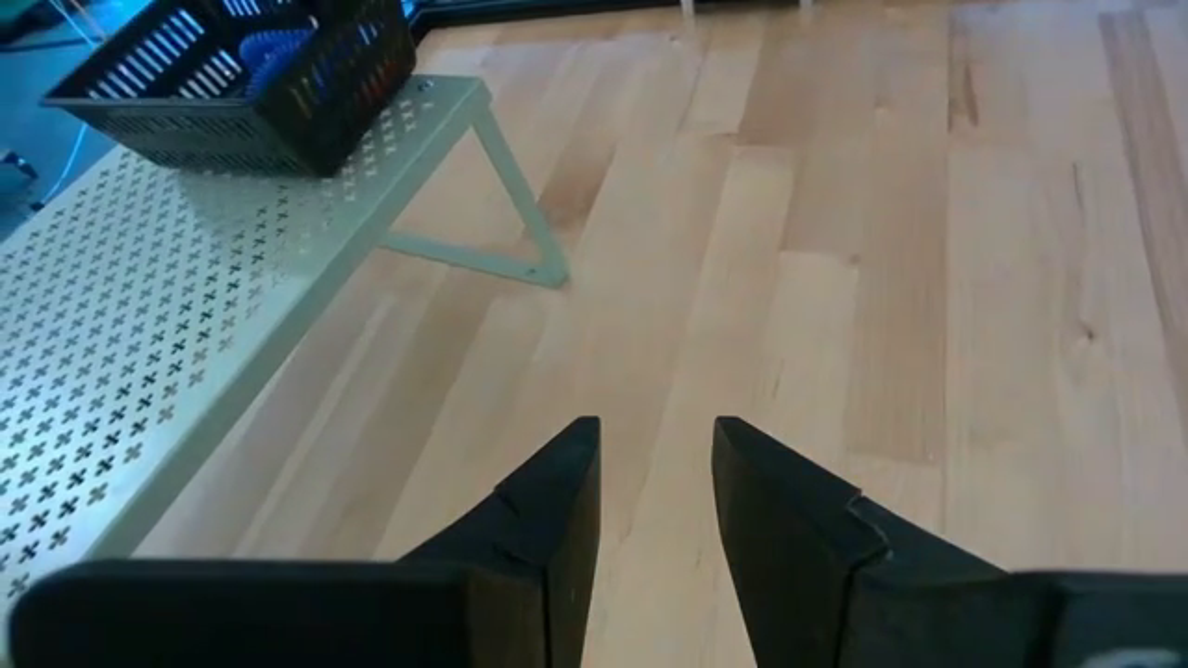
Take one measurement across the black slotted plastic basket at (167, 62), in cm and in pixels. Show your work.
Physical size ≈ 16.0 cm
Edges: (56, 88), (398, 88)
Size in the image = 398 − 56 = 342 px
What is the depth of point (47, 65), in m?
3.458
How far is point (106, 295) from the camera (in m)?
0.272
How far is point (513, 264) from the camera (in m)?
0.433
